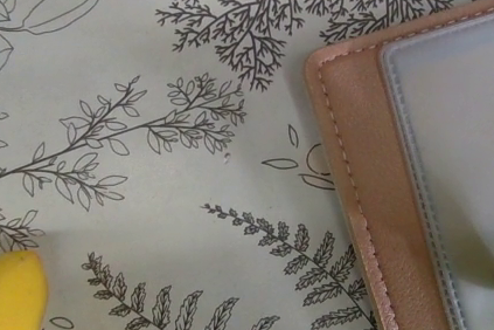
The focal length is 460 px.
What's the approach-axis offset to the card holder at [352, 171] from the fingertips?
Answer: 0.015 m
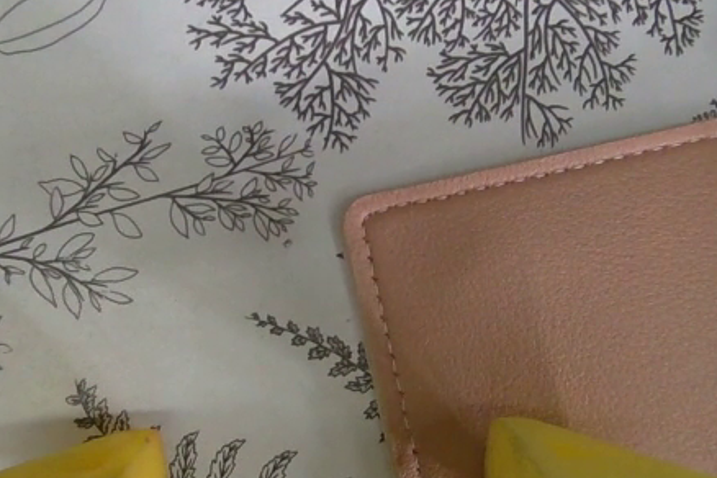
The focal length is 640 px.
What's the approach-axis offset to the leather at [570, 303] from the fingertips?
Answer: 0.013 m
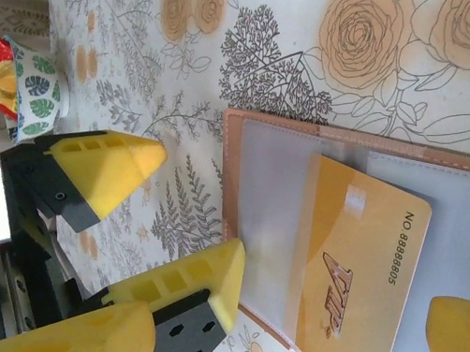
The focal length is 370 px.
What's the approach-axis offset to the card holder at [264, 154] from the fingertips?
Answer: 0.095 m
